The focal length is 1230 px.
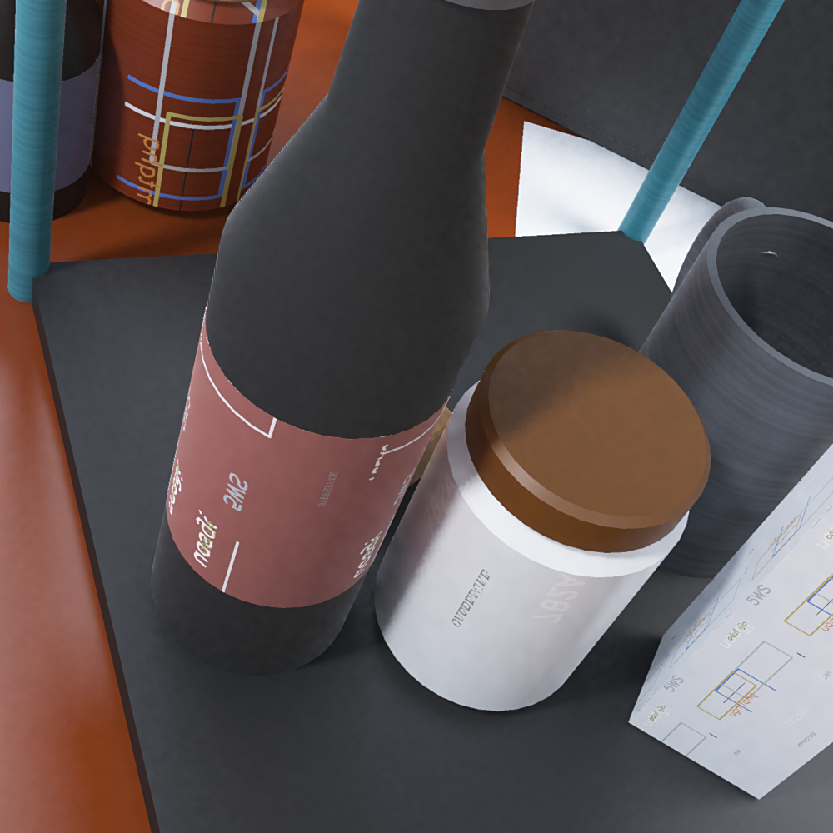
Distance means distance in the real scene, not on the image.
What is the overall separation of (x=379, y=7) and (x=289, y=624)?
0.583 ft

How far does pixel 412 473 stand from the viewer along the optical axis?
305 mm

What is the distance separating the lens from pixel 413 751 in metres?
0.353

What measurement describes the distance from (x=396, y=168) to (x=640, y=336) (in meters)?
0.276

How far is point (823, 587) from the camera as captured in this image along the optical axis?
305 mm

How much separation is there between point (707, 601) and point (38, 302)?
238 millimetres

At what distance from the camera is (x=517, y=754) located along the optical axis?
361 mm

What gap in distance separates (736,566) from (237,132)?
0.773ft

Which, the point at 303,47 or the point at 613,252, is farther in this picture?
the point at 303,47

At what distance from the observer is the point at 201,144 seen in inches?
17.61

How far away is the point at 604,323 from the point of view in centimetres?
48.6

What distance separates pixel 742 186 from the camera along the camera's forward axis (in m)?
0.560

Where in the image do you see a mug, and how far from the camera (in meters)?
(744, 376), 0.352 meters

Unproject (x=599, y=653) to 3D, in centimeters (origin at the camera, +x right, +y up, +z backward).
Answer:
(5.8, -7.5, -39.1)

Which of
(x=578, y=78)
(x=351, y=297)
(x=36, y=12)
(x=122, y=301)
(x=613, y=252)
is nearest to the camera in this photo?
(x=351, y=297)

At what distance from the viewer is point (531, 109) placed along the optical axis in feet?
1.899

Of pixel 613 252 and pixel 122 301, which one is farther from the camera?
pixel 613 252

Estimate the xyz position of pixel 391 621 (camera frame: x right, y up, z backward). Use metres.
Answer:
(-0.007, -0.060, -0.359)
